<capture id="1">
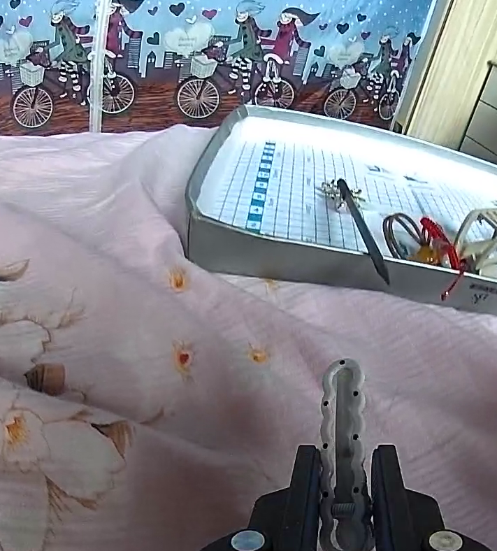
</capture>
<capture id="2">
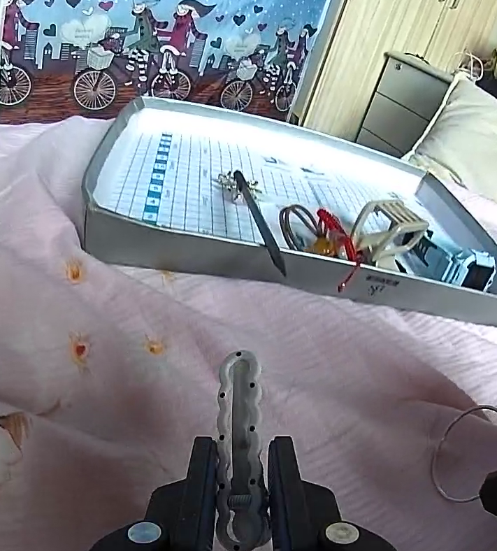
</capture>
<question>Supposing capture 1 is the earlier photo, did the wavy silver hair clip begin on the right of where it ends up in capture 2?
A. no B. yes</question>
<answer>B.</answer>
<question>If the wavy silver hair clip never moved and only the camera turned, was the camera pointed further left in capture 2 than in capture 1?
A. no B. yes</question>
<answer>A.</answer>
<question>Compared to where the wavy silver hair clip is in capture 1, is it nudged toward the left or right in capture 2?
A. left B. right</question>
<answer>A.</answer>
